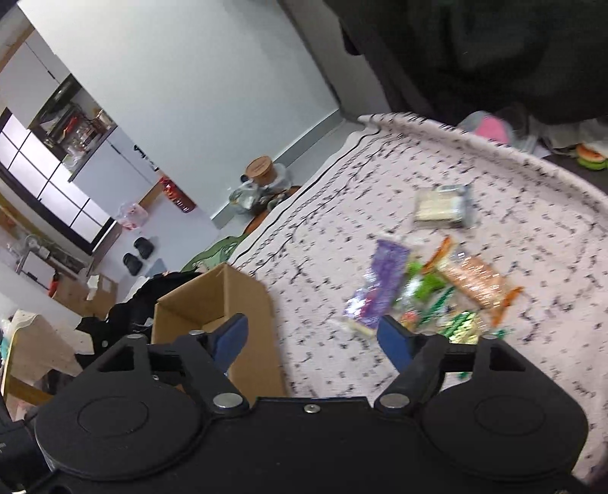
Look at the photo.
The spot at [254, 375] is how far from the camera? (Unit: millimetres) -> 274 millimeters
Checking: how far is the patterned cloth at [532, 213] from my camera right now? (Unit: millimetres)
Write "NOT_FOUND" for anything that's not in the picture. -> 265 millimeters
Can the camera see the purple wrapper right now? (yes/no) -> yes
